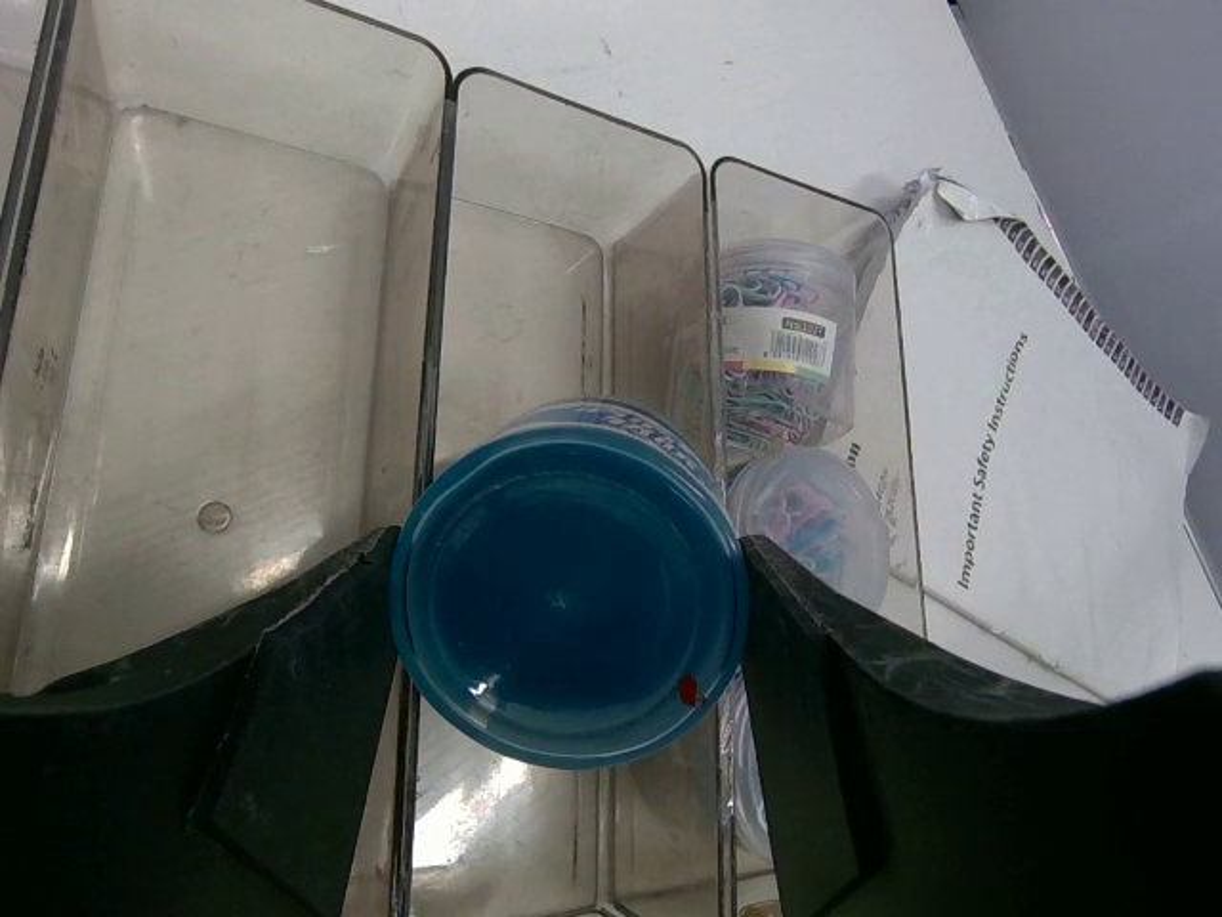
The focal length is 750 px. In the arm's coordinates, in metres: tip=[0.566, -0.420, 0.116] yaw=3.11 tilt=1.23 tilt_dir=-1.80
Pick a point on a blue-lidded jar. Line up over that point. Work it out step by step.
Blue-lidded jar: at (568, 574)
Spot straight below the gripper: (569, 550)
Error right in the image ≈ -0.008 m
Error up in the image ≈ -0.007 m
Image right, in the arm's axes = (cos(yaw), sin(yaw)) = (cos(3.11), sin(3.11)) = (-1.000, 0.032)
Image up, in the arm's axes = (-sin(yaw), cos(yaw)) = (-0.032, -1.000)
Move = error right × image right + error up × image up = -0.008 × (-1.000, 0.032) + (-0.007) × (-0.032, -1.000) = (0.008, 0.007) m
New position = tip + move = (0.566, -0.420) + (0.008, 0.007) = (0.574, -0.413) m
Length of the move = √(0.008² + 0.007²) = 0.011 m
Lined up to begin with (within 0.02 m)? 0.011 < 0.02, so yes
